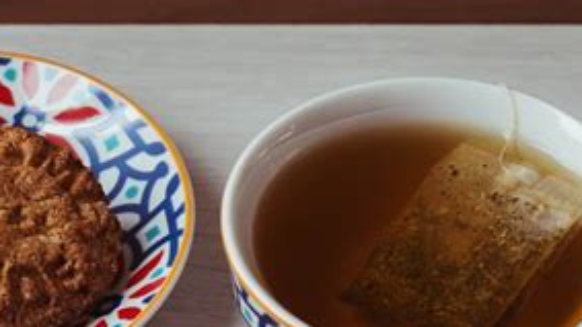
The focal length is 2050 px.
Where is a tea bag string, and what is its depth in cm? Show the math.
Position in the image: (511, 130)
Edges: (506, 169), (511, 89)
Span in pixels = √((511 − 506)² + (169 − 89)²) = 80 px
Actual span ≈ 2.1 cm
Distance from the camera = focal length × actual span / span in pixels = 2050 × 2.1 / 80 = 53.8 cm
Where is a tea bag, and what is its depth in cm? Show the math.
Position in the image: (467, 247)
Edges: (375, 319), (562, 177)
Span in pixels = √((562 − 375)² + (319 − 177)²) = 235 px
Actual span ≈ 5.9 cm
Distance from the camera = focal length × actual span / span in pixels = 2050 × 5.9 / 235 = 51.5 cm
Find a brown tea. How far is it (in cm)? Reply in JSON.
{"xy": [358, 214], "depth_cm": 53.2}
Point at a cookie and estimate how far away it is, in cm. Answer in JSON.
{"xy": [9, 229], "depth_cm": 53.8}
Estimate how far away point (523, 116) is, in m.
0.526
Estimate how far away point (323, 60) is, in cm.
65.4
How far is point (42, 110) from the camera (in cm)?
61.4
